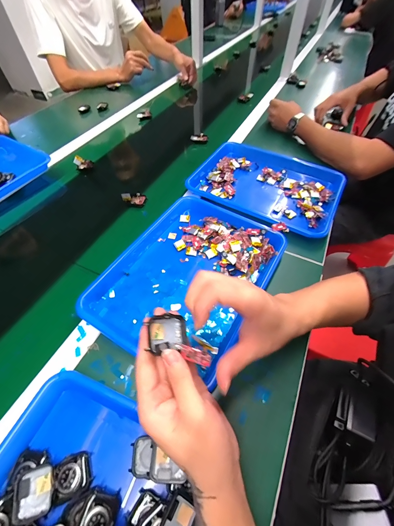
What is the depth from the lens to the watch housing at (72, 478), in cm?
26.2
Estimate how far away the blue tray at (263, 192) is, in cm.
57.4
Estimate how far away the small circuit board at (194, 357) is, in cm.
22.8
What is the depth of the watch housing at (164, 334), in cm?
23.4
